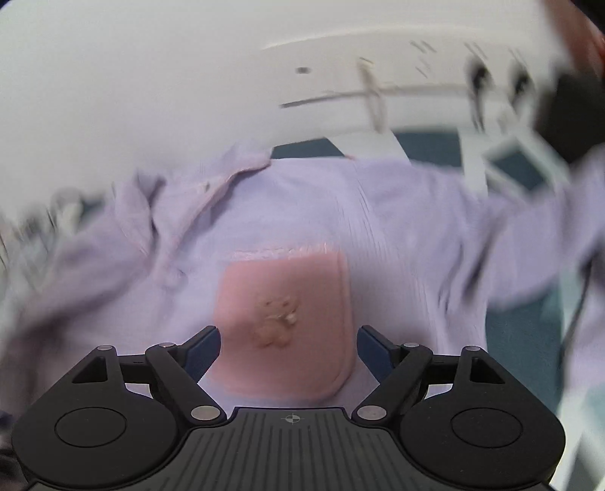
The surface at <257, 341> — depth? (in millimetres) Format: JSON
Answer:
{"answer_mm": 186}
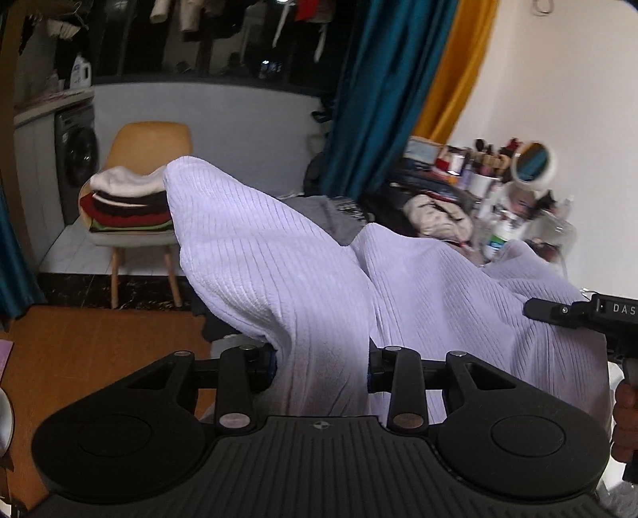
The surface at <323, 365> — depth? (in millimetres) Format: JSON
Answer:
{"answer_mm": 103}
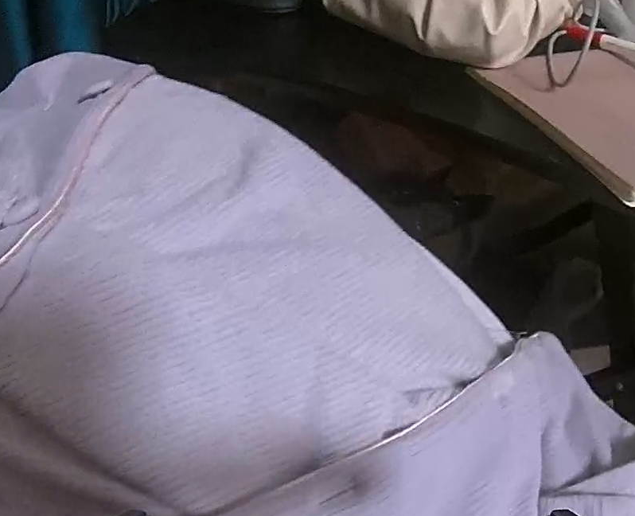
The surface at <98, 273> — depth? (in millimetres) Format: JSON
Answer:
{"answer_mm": 242}
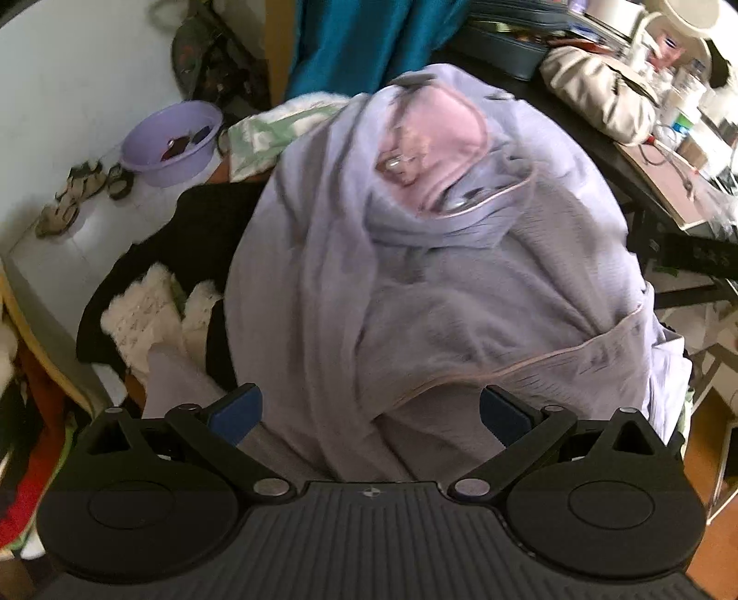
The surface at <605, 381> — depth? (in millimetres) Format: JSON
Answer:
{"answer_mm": 200}
